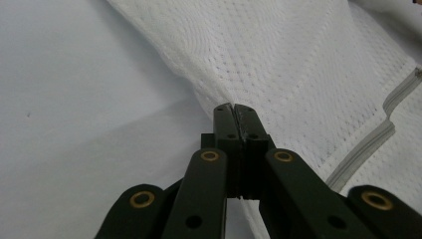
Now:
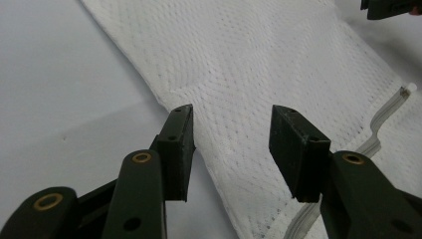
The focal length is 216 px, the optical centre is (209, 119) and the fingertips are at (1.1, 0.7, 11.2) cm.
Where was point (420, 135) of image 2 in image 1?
out of view
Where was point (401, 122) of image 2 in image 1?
[417, 105]
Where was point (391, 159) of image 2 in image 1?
[406, 144]
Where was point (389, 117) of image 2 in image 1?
[403, 99]
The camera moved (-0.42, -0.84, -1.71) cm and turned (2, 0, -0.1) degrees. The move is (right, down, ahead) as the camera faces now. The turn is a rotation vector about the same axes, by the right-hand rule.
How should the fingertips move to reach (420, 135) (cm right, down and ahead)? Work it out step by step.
Match in image 1: out of view, so can't triangulate
Estimated depth ~ 23.3 cm
Right of the camera ~ 22.9 cm
Down from the camera ~ 1.8 cm
Offset = (right, down, depth) - fingertips = (22.9, 1.8, 23.3) - (1.1, 0.7, 11.2) = (21.8, 1.1, 12.1) cm
Between the fingers? no
